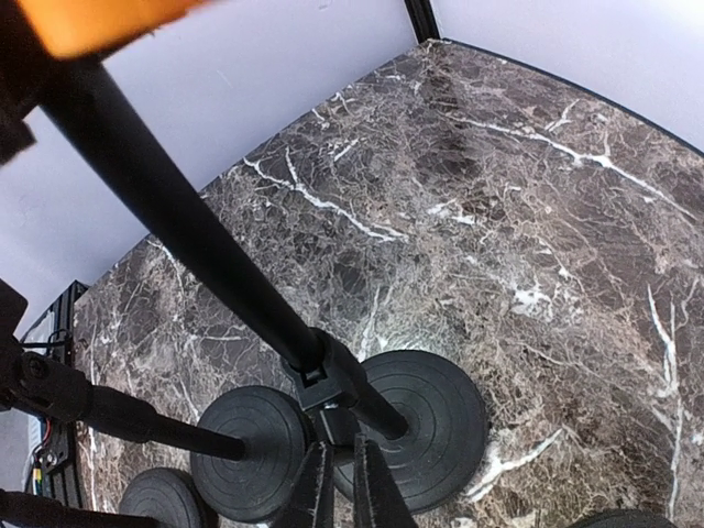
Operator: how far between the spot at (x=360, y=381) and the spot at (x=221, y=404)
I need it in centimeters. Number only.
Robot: 19.2
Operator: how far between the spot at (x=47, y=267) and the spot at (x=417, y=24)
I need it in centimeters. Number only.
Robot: 72.1
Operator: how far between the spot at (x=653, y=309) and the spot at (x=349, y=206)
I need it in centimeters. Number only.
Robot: 28.2
